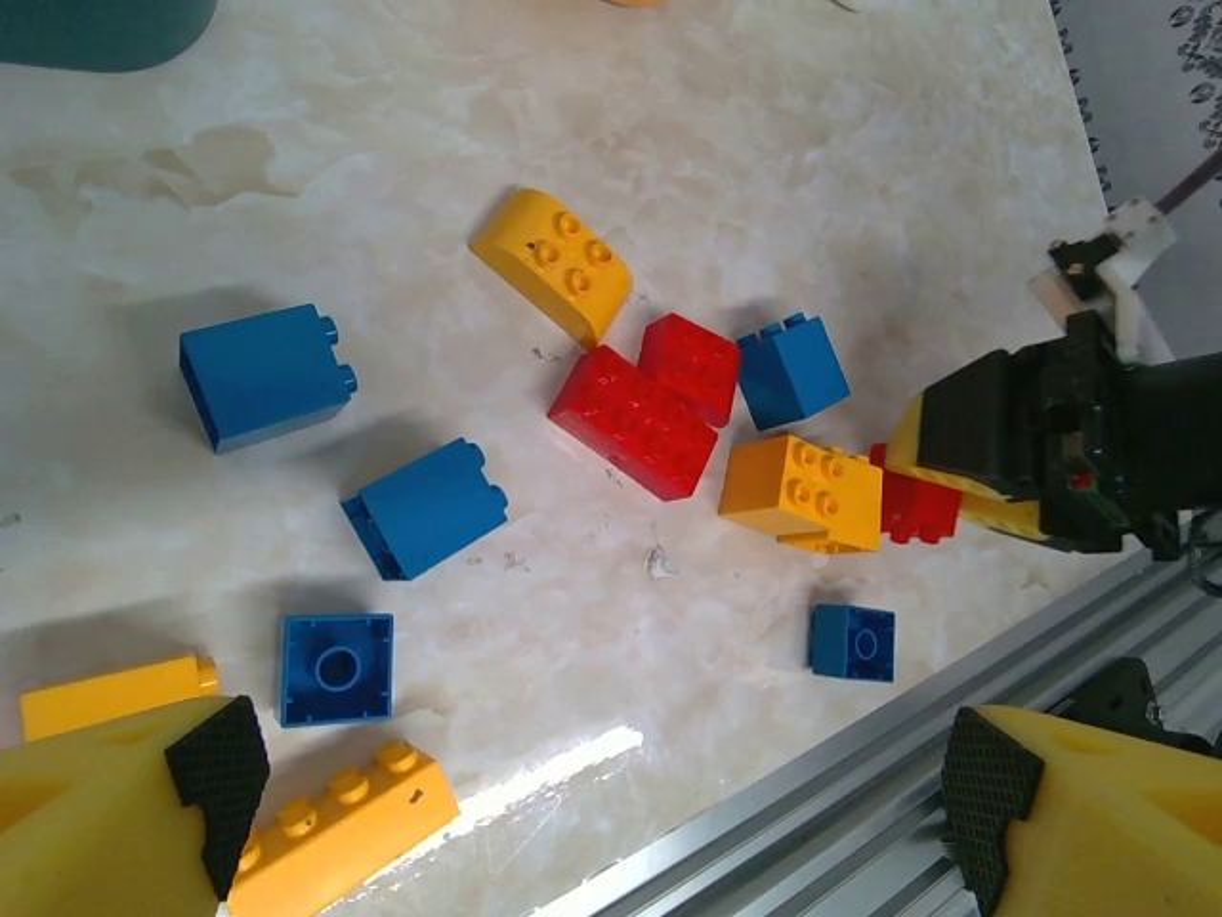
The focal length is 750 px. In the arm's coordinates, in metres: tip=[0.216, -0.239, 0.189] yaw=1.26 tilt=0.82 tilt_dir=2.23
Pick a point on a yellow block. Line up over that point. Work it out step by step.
Yellow block: pixel (548, 256)
Spot straight below the gripper: (332, 663)
Offset right in the image ≈ 0.067 m
Offset up in the image ≈ 0.148 m
Image right, in the arm's axes = (cos(yaw), sin(yaw)) = (cos(1.26), sin(1.26)) = (0.306, 0.952)
Image up, in the arm's axes = (-sin(yaw), cos(yaw)) = (-0.952, 0.306)
Move = offset right · image right + offset up · image up = 0.067 · (0.306, 0.952) + 0.148 · (-0.952, 0.306) = (-0.120, 0.109) m
New position = tip + move = (0.216, -0.239) + (-0.120, 0.109) = (0.096, -0.130) m
Length of the move = √((-0.120)² + 0.109²) = 0.162 m
Lined up before the move (within 0.02 m)? 0.162 ≥ 0.02, so no
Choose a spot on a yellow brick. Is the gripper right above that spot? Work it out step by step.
Yellow brick: pixel (325, 845)
Spot straight below the gripper: (332, 663)
Offset right in the image ≈ -0.001 m
Offset up in the image ≈ -0.049 m
Image right, in the arm's axes = (cos(yaw), sin(yaw)) = (cos(1.26), sin(1.26)) = (0.306, 0.952)
Image up, in the arm's axes = (-sin(yaw), cos(yaw)) = (-0.952, 0.306)
Move = offset right · image right + offset up · image up = -0.001 · (0.306, 0.952) + (-0.049) · (-0.952, 0.306) = (0.046, -0.016) m
New position = tip + move = (0.216, -0.239) + (0.046, -0.016) = (0.262, -0.255) m
Length of the move = √(0.046² + (-0.016)²) = 0.049 m
Lined up (within 0.02 m)? 0.049 ≥ 0.02, so no
